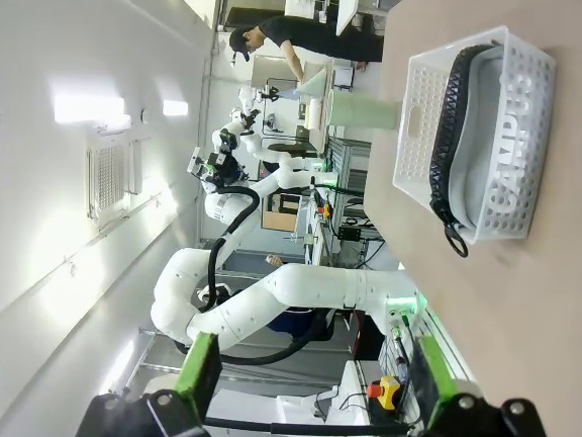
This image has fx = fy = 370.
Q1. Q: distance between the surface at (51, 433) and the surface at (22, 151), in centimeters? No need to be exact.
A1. Roughly 275 centimeters.

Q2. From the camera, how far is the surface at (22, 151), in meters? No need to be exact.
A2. Roughly 2.50 meters.

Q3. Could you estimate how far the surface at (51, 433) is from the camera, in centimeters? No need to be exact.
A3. Roughly 269 centimeters.

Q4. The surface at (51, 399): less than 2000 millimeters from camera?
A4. No.

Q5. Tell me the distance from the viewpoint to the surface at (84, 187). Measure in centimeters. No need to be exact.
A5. Roughly 344 centimeters.

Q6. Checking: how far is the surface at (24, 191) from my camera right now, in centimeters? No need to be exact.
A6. Roughly 258 centimeters.

